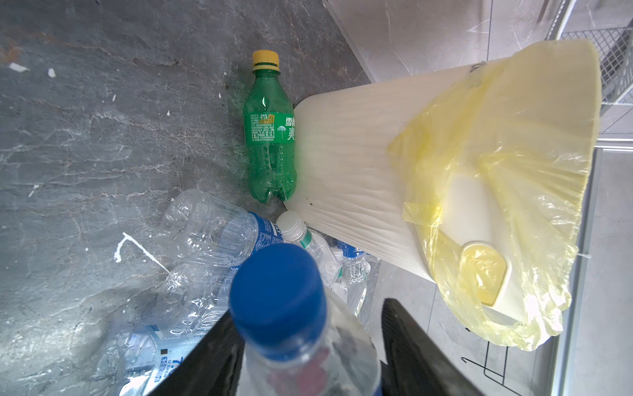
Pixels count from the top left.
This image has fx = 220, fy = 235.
<question>Which direction, right or left, gets the green bottle over to the translucent yellow bag at pixel (495, 147)?</question>
<answer>right</answer>
<question>Seen from the camera, does the translucent yellow bag at pixel (495, 147) appear farther or closer than the green bottle?</question>
<answer>closer</answer>
<question>Looking at the gripper camera image, is the green bottle narrower than 3 centimetres?</question>
<answer>no</answer>
